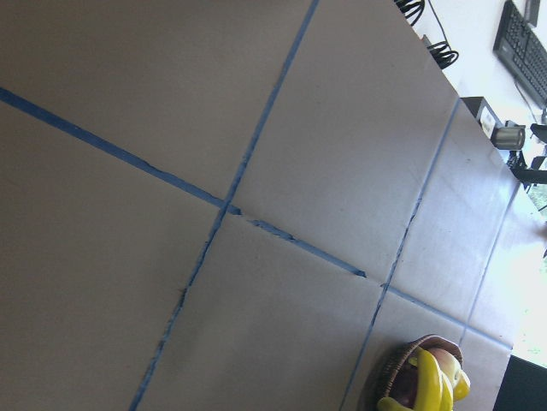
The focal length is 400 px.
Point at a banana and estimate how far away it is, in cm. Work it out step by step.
Pixel: (430, 380)
Edge pixels: (418, 379), (441, 381)
Size in pixels = √((441 - 418)² + (381 - 379)²) = 23 px
Actual size ≈ 4.1 cm
Distance from the camera = focal length × actual size / size in pixels = 400 × 4.1 / 23 = 71.3 cm
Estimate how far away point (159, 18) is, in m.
0.396
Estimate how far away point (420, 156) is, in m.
0.728
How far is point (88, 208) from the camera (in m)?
0.381
